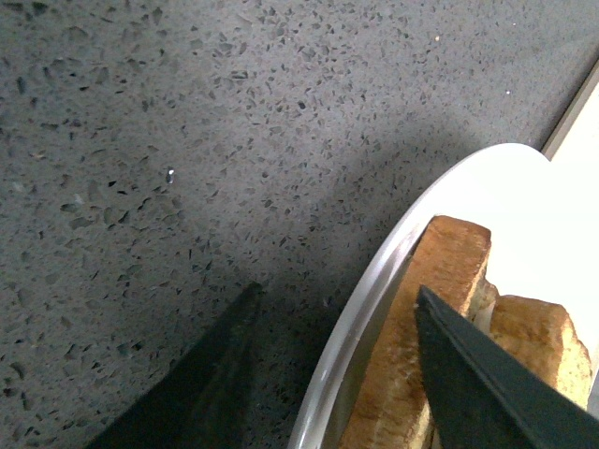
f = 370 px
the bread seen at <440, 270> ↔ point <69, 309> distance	94mm.
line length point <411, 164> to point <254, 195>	74mm.
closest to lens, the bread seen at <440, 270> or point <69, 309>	Point <69, 309>.
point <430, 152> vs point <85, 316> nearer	Point <85, 316>.
